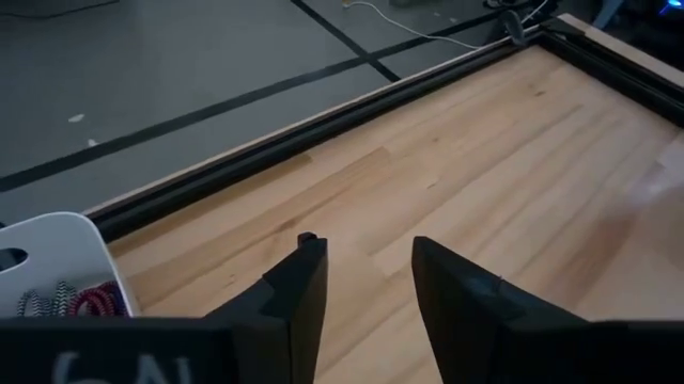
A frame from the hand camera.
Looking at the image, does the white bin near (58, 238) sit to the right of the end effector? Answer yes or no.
No
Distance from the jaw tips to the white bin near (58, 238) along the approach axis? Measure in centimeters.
The gripper's remaining advance to be level with the white bin near (58, 238) is 8.7 cm.
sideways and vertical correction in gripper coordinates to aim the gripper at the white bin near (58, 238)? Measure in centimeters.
In gripper coordinates, pointing the fingers straight at the white bin near (58, 238) calls for a shift of 18.2 cm to the left and 3.9 cm down.
